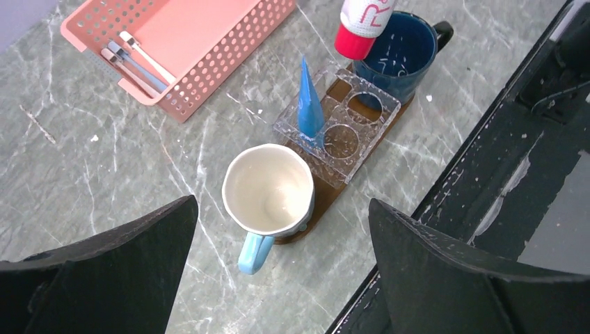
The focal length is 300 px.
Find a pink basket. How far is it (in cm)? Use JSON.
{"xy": [229, 66], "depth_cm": 44.9}
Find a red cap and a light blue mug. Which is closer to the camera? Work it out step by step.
Red cap: pixel (354, 44), depth ≈ 20.9 cm
Light blue mug: pixel (268, 188), depth ≈ 34.4 cm
Depths: 20.9 < 34.4
Answer: red cap
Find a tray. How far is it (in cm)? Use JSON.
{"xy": [328, 189], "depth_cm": 38.0}
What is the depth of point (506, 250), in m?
0.358
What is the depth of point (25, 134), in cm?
47.2
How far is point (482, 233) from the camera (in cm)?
36.7
